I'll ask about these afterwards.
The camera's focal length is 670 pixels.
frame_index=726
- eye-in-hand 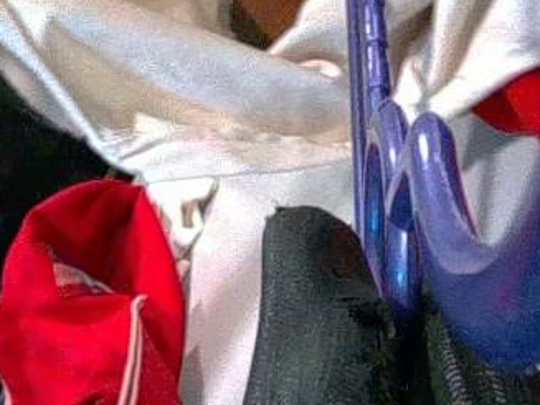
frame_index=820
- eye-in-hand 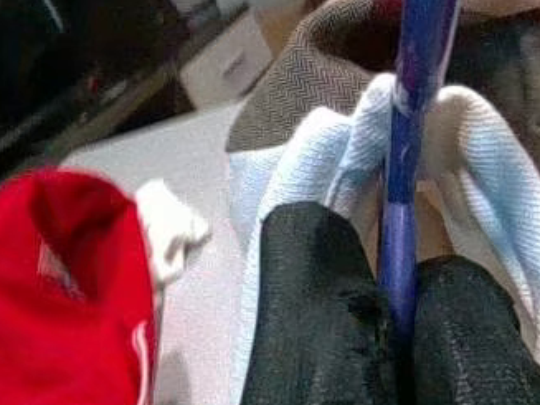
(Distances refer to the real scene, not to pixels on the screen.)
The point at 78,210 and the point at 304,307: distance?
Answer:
Around 48.7 centimetres.
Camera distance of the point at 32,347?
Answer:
Around 43.3 centimetres.
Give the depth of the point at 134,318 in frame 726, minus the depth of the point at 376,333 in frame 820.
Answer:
35.6 centimetres.
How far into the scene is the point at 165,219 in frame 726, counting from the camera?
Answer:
Around 58.1 centimetres.
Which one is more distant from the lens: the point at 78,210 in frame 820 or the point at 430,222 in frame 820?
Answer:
The point at 78,210 in frame 820.
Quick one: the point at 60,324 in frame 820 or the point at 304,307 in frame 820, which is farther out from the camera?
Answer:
The point at 60,324 in frame 820.
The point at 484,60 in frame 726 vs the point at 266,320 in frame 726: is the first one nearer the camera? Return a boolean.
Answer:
False
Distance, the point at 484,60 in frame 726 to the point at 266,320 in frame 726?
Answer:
Around 15.8 centimetres.
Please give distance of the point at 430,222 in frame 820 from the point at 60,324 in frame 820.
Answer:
Around 37.9 centimetres.
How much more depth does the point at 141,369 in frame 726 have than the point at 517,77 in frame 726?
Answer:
Around 20.5 centimetres.
